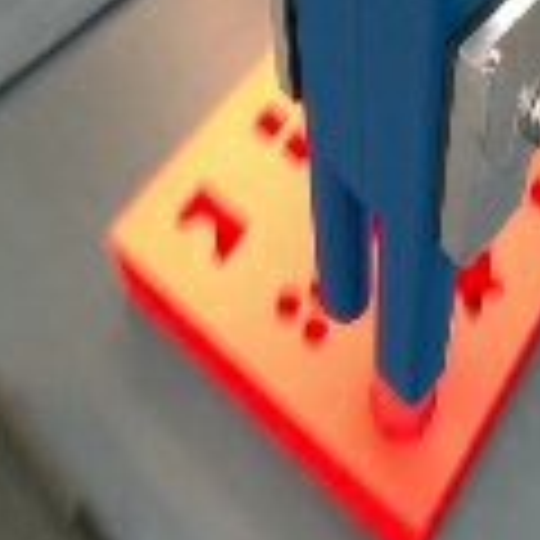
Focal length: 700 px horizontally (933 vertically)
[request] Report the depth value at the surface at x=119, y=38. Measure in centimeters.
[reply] 58.0 cm.
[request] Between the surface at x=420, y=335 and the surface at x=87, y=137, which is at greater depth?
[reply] The surface at x=87, y=137.
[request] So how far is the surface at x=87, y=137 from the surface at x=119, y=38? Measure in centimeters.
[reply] 7.9 cm.
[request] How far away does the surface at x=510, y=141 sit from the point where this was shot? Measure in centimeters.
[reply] 10.6 cm.
